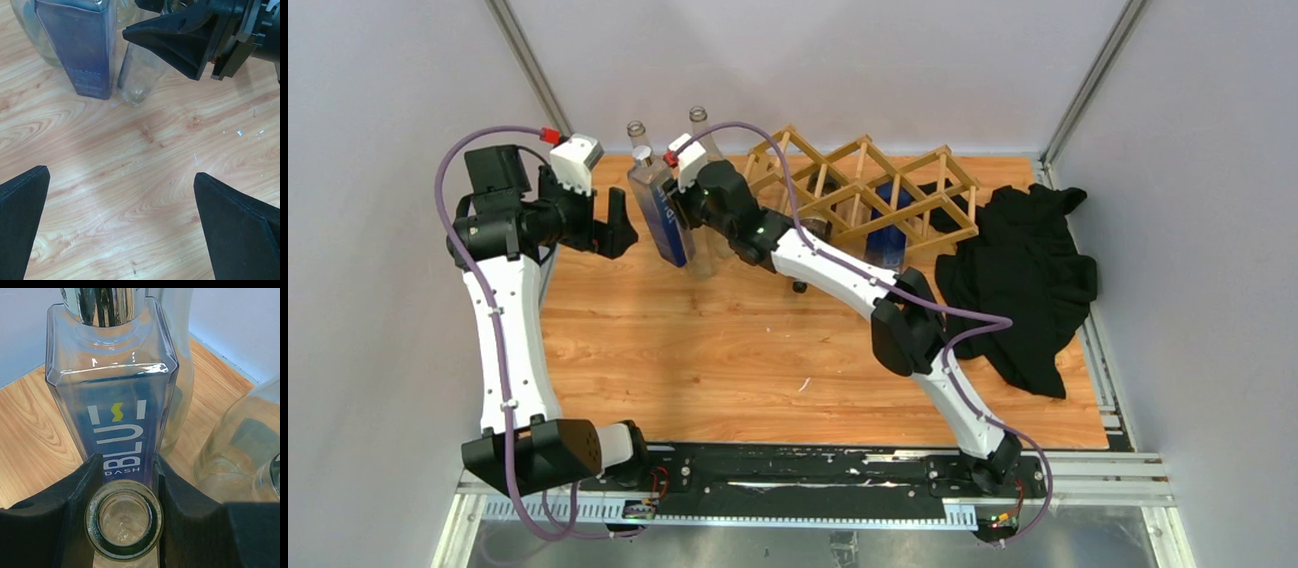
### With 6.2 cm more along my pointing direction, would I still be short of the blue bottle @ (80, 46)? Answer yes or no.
yes

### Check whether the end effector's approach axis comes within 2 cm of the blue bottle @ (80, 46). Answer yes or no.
no

